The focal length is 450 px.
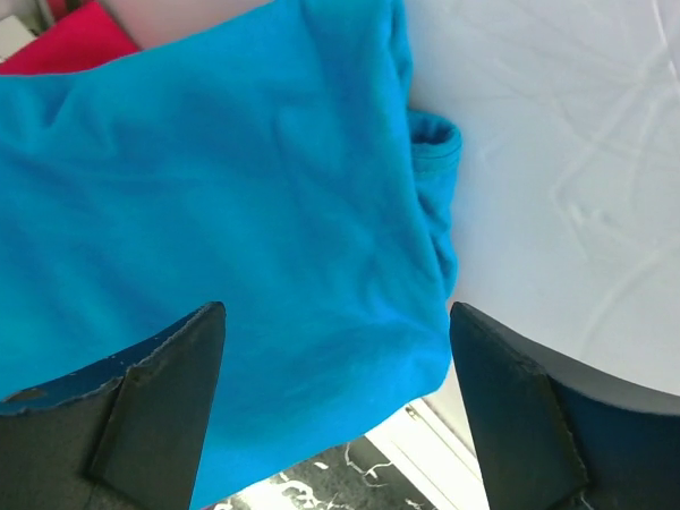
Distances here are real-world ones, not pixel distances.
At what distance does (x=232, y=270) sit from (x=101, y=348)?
2.54 inches

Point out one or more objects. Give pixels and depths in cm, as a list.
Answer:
- teal-blue t-shirt [201, 184]: 19.9 cm

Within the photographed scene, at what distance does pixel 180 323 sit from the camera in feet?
0.416

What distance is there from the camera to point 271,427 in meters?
0.216

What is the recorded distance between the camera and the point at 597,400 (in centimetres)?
7.0

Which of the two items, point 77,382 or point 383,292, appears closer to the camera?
point 77,382

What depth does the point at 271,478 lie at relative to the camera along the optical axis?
29.8cm

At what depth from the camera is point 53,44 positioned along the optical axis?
261mm

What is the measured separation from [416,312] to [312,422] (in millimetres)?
77

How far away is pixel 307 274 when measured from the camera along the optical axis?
208mm

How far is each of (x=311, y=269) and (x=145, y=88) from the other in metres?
0.106

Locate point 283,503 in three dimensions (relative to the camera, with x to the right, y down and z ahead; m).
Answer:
(-0.038, 0.169, 0.298)

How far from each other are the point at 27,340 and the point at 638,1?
24.4cm

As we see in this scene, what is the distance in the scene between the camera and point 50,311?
7.24 inches

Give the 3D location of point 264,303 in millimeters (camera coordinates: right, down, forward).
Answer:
(-35, 22, 207)

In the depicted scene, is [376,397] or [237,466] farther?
[376,397]

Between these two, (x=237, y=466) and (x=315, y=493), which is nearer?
(x=237, y=466)

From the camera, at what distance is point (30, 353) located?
0.593 ft
